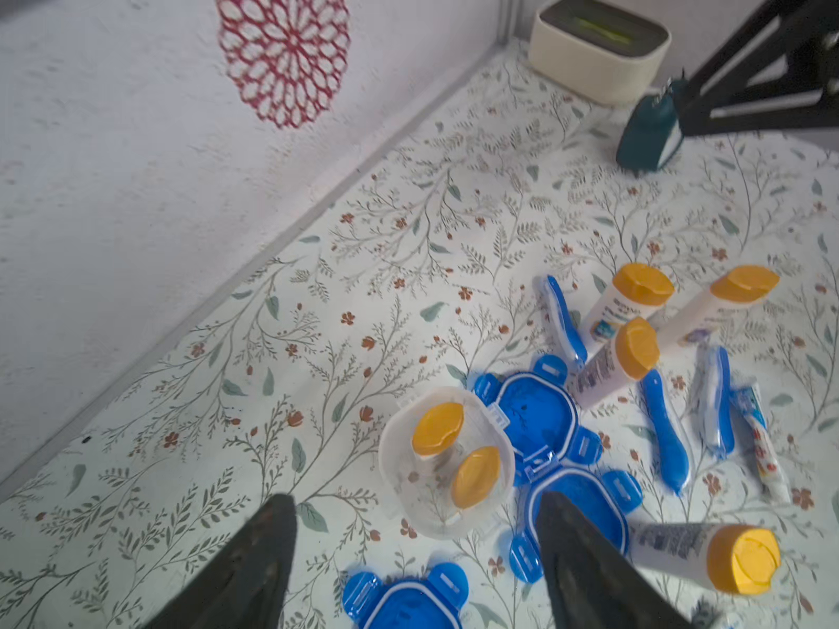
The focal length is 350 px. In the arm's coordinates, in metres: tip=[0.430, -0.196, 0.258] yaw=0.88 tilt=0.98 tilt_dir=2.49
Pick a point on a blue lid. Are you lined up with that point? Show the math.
Blue lid: at (409, 604)
Spot straight below the gripper: (442, 519)
Offset right in the picture ≈ -0.028 m
Offset up in the picture ≈ -0.057 m
Picture right, in the arm's axes = (cos(yaw), sin(yaw)) = (cos(0.88), sin(0.88)) = (0.637, 0.771)
Picture up, in the arm's axes = (-sin(yaw), cos(yaw)) = (-0.771, 0.637)
Move = offset right × picture right + offset up × picture up = -0.028 × (0.637, 0.771) + (-0.057) × (-0.771, 0.637) = (0.026, -0.058) m
New position = tip + move = (0.430, -0.196) + (0.026, -0.058) = (0.456, -0.254) m
Distance to move = √(0.026² + (-0.058)²) = 0.064 m
Lined up (within 0.02 m)? 0.064 ≥ 0.02, so no
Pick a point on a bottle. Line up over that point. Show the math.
Bottle: at (728, 557)
Spot straight below the gripper: (442, 519)
Offset right in the picture ≈ 0.166 m
Offset up in the picture ≈ -0.020 m
Picture right, in the arm's axes = (cos(yaw), sin(yaw)) = (cos(0.88), sin(0.88)) = (0.637, 0.771)
Picture up, in the arm's axes = (-sin(yaw), cos(yaw)) = (-0.771, 0.637)
Move = offset right × picture right + offset up × picture up = 0.166 × (0.637, 0.771) + (-0.020) × (-0.771, 0.637) = (0.121, 0.115) m
New position = tip + move = (0.430, -0.196) + (0.121, 0.115) = (0.551, -0.081) m
Distance to move = √(0.121² + 0.115²) = 0.167 m
Lined up before the move (within 0.02 m)? 0.167 ≥ 0.02, so no
